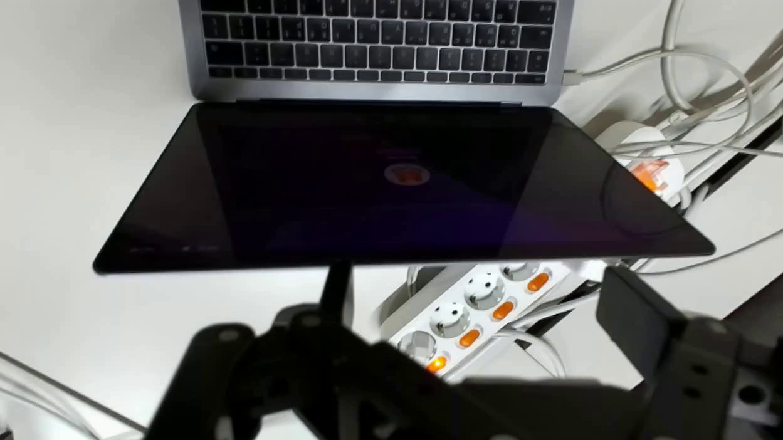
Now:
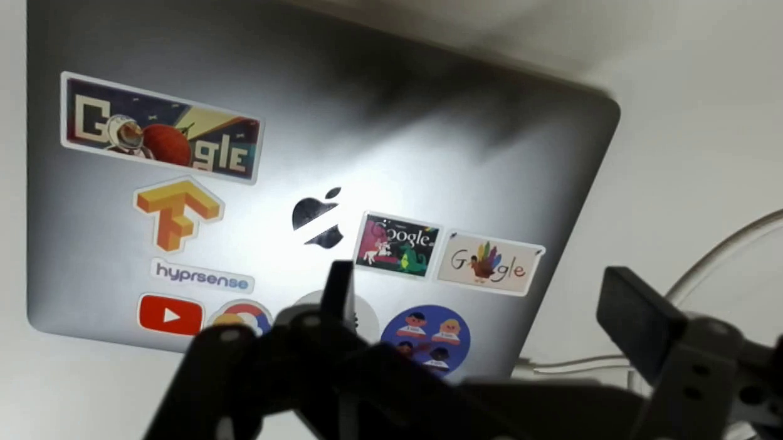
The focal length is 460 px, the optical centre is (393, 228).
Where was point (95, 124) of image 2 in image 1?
out of view
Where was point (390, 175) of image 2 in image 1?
out of view
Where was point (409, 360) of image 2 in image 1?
on the gripper
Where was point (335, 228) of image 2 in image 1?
out of view
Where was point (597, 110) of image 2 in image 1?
out of view
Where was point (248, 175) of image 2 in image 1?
out of view
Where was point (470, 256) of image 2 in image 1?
out of view
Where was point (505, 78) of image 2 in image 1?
out of view
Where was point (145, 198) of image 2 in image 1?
out of view
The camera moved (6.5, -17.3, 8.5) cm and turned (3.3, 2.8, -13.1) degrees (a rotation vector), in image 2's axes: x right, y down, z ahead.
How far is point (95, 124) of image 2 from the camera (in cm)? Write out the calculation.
Match in image 1: out of view, so can't triangulate
Depth by eye ≈ 23.4 cm
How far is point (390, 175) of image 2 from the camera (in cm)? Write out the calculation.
Match in image 1: out of view, so can't triangulate
Depth by eye ≈ 26.0 cm
